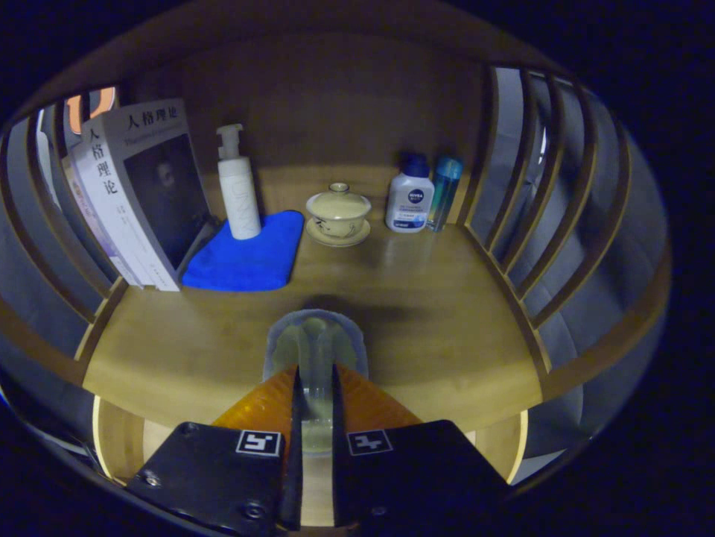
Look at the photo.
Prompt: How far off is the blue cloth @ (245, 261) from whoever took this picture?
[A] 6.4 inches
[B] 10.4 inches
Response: [B]

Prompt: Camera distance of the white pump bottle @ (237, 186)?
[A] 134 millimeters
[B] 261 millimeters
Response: [B]

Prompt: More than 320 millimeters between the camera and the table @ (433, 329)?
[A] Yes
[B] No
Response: [B]

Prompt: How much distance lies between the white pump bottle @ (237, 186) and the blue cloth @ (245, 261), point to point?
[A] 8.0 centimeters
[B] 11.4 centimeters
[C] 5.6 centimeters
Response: [B]

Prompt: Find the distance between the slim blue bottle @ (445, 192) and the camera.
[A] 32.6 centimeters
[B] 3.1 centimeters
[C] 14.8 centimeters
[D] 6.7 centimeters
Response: [A]

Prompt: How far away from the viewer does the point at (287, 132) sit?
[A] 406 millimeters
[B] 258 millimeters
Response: [B]

